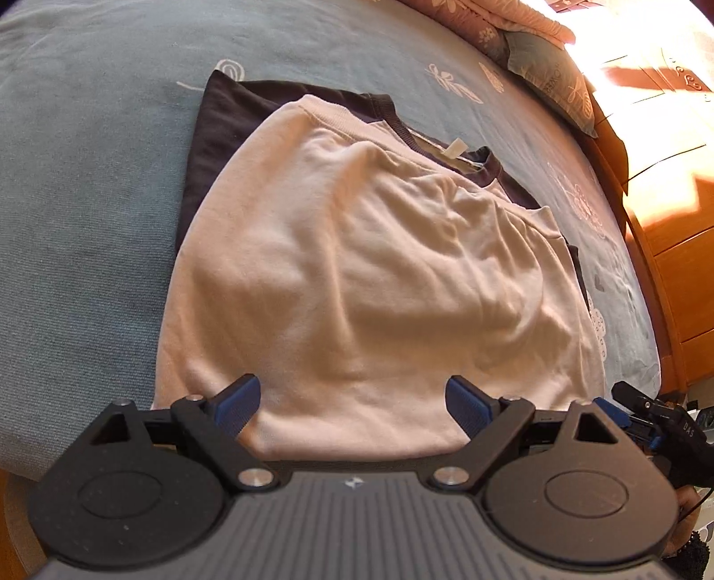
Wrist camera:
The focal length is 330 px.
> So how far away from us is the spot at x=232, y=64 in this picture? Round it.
0.22 meters.
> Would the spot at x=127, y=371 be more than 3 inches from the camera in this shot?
Yes.
